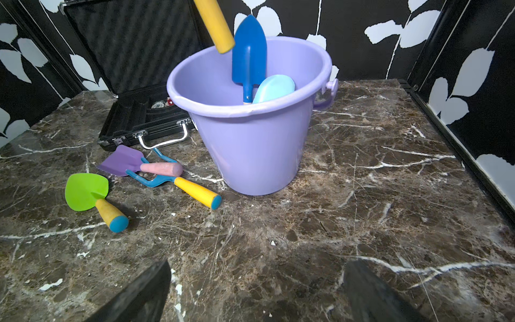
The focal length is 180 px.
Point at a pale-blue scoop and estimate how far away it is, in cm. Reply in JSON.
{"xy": [274, 87], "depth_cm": 30.7}
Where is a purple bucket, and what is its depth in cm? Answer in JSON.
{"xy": [256, 145], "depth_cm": 21.4}
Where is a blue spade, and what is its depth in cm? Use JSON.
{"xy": [249, 52], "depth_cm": 30.7}
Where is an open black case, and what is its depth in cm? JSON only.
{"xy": [133, 41], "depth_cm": 49.7}
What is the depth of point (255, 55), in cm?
31.1
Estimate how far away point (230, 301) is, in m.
0.226
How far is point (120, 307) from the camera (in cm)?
6.3
